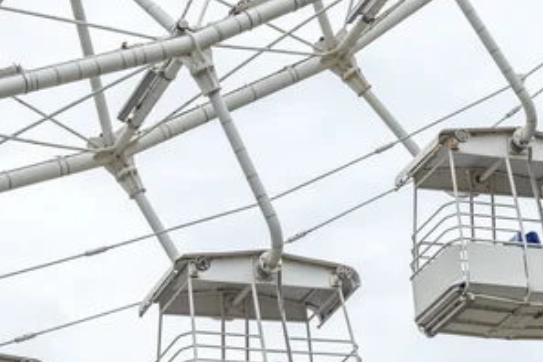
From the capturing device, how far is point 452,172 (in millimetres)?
21896

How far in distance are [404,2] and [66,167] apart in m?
4.38

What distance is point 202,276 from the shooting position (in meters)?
21.6

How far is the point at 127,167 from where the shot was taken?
942 inches

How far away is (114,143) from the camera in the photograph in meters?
23.7

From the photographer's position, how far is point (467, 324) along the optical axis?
71.5 feet

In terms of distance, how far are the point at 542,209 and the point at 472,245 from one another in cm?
202

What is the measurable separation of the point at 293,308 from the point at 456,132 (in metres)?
2.62

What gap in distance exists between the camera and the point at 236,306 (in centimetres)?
2236

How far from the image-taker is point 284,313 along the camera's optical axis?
22.1 metres

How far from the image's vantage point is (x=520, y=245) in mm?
21565

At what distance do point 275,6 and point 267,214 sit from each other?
213 centimetres

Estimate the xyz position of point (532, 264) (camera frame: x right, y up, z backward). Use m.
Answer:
(2.70, -0.86, -21.52)

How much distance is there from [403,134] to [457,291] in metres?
3.76

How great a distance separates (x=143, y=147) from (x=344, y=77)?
8.41 feet

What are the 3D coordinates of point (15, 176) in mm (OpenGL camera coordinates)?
(-2826, 51, -23184)

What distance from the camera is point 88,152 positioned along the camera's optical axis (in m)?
23.9

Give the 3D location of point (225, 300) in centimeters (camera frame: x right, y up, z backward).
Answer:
(-49, -127, -2230)
